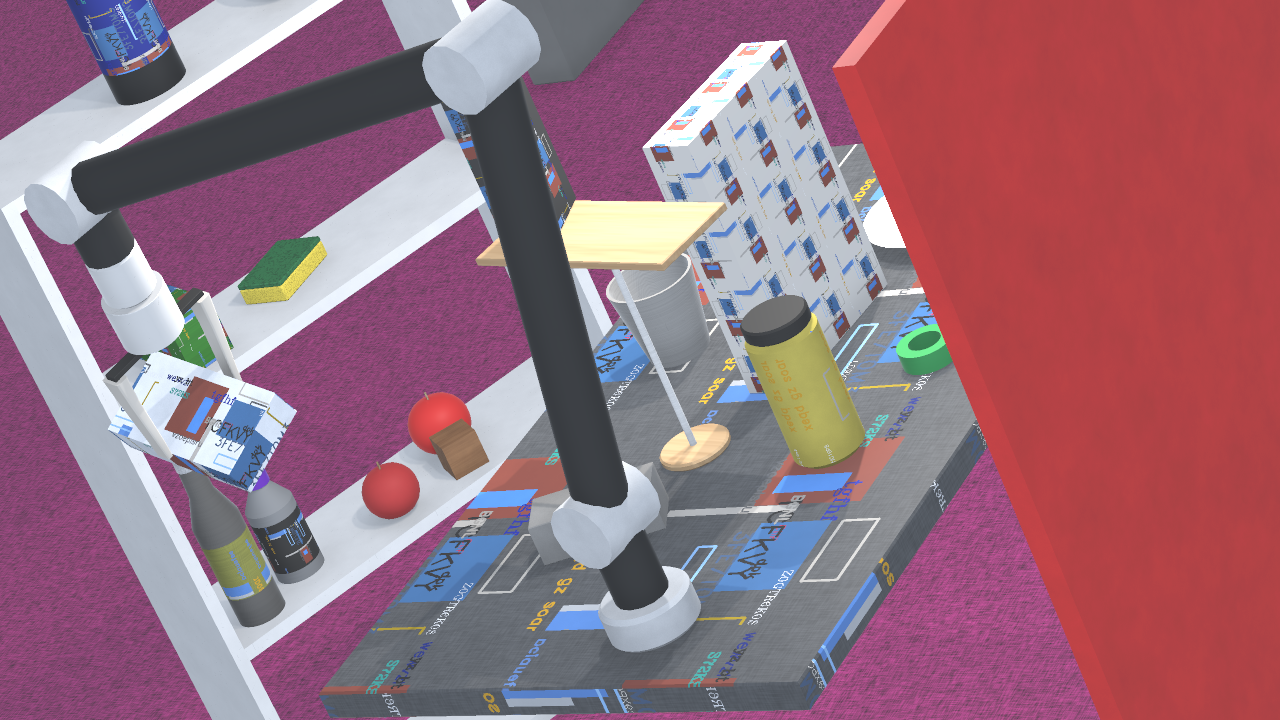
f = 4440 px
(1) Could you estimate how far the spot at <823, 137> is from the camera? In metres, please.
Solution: The scene depth at the spot at <823, 137> is 4.14 meters.
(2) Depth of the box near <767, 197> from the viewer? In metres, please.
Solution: The z-distance from the camera to the box near <767, 197> is 4.07 meters.
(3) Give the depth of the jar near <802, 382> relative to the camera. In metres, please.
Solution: The range from the camera to the jar near <802, 382> is 3.91 meters.
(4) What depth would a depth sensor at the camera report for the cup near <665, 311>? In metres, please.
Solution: In this image, the depth of the cup near <665, 311> is roughly 4.20 meters.
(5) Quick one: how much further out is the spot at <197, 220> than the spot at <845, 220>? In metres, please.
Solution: The range offset of the spot at <197, 220> beyond the spot at <845, 220> is 3.12 meters.
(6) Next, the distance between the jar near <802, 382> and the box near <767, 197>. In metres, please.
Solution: Taking depth into account, the jar near <802, 382> and the box near <767, 197> are 0.23 meters apart.
